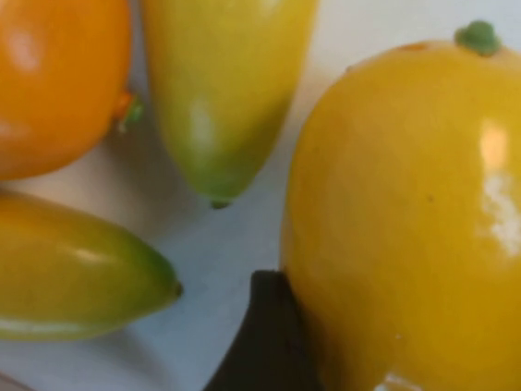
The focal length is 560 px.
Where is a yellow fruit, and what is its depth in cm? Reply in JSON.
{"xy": [27, 269], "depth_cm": 12.4}
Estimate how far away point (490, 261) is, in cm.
8.1
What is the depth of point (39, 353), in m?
0.163
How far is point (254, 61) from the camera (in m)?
0.104
